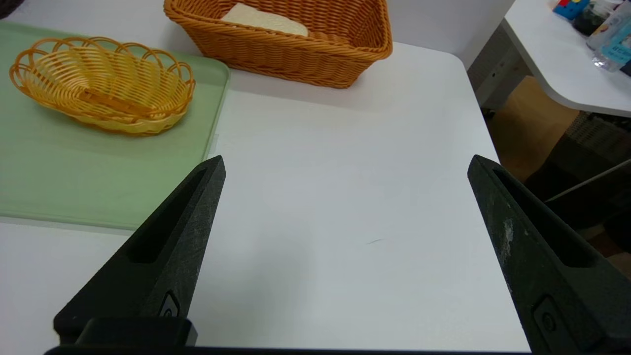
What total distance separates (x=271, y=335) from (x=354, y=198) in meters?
0.17

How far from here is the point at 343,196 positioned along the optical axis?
37.8cm

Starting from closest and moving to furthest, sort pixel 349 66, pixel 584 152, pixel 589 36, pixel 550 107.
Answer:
pixel 349 66, pixel 589 36, pixel 584 152, pixel 550 107

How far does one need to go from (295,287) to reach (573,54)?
802 mm

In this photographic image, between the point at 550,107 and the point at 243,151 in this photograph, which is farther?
the point at 550,107

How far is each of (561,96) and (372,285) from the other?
55.3cm

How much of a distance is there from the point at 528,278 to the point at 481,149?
0.44m

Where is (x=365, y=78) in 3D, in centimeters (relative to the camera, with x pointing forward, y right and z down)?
(51.2, 7.6, -16.3)

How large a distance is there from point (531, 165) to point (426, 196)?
59.06 inches

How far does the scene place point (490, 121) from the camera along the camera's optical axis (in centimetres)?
170.9

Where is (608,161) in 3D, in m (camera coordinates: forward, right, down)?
(1.187, 1.086, -0.066)

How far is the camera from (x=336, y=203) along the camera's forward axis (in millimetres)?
371

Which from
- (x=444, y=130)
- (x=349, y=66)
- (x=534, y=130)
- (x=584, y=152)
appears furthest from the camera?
(x=534, y=130)

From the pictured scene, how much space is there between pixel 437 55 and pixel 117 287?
2.111 feet

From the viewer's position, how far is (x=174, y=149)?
36.6cm

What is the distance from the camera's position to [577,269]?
0.232ft

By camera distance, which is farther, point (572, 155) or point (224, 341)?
point (572, 155)

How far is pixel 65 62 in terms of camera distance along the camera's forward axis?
0.37 meters

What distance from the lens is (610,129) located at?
117.8cm

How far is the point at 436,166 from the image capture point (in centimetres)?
43.4

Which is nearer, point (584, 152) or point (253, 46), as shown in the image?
point (253, 46)

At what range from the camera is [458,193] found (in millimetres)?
416

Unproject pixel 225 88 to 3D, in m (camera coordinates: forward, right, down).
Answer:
(0.426, -0.124, -0.122)
